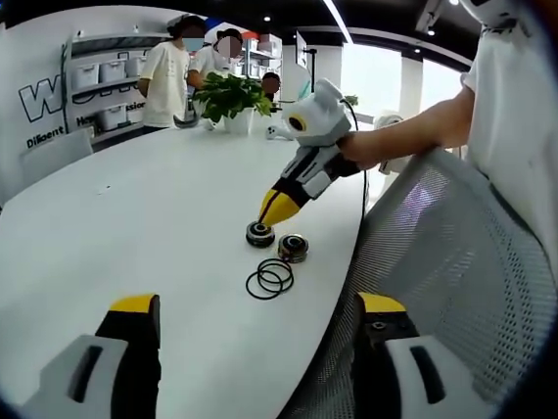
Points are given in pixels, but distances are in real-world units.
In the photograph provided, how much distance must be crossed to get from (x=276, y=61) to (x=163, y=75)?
416.8cm

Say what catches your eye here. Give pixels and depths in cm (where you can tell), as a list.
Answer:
- rings (260, 294)
- plant (229, 97): 78.1 cm

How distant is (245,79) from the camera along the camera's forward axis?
0.790 metres

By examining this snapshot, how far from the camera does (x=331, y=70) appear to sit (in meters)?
4.495

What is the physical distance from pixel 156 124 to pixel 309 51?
67.13 inches

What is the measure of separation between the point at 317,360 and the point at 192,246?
228 millimetres

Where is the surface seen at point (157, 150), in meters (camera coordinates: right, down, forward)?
(-0.478, -0.233, 0.690)

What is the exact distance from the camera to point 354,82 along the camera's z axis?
4.406m

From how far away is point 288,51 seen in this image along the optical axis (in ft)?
14.728

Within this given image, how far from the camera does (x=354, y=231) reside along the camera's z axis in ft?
1.114

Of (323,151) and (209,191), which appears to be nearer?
(323,151)

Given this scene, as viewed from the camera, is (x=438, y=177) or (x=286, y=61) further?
(x=286, y=61)

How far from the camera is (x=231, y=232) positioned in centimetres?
31.8

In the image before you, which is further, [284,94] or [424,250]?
[284,94]

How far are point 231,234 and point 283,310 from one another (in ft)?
0.491

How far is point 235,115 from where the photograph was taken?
83.2 centimetres

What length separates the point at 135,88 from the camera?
1903 mm

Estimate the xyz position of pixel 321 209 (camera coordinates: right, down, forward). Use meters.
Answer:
(0.082, 0.001, 0.391)
